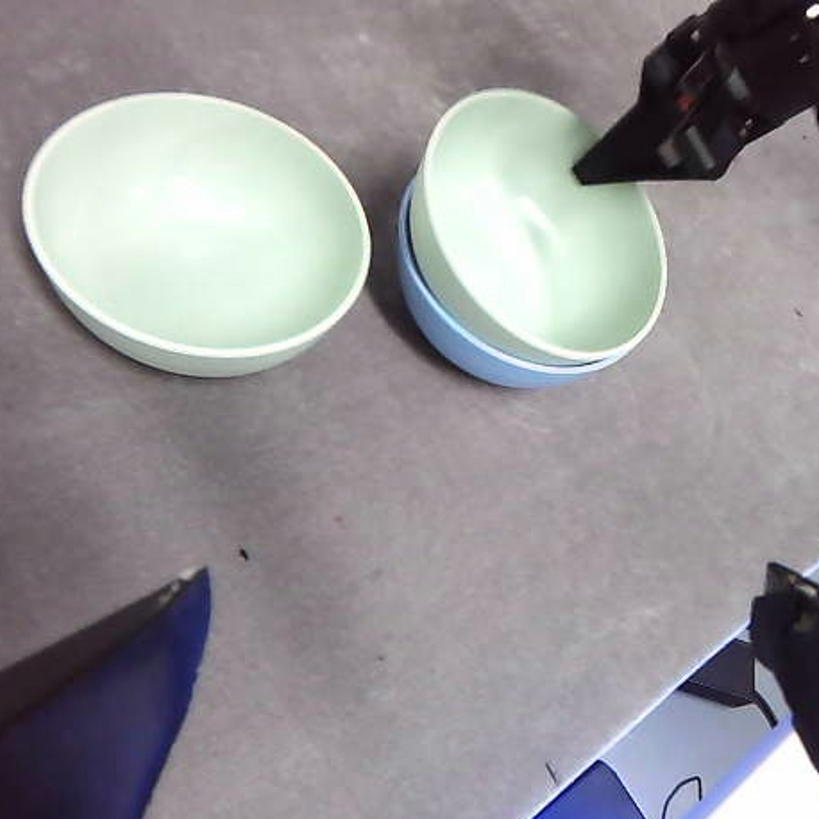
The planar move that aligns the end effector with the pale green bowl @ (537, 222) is 2.7 centimeters to the right and 2.1 centimeters up.
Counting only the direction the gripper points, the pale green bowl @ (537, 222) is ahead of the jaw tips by 35.8 centimeters.
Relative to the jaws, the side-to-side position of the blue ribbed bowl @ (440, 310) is 2.2 centimeters to the left.
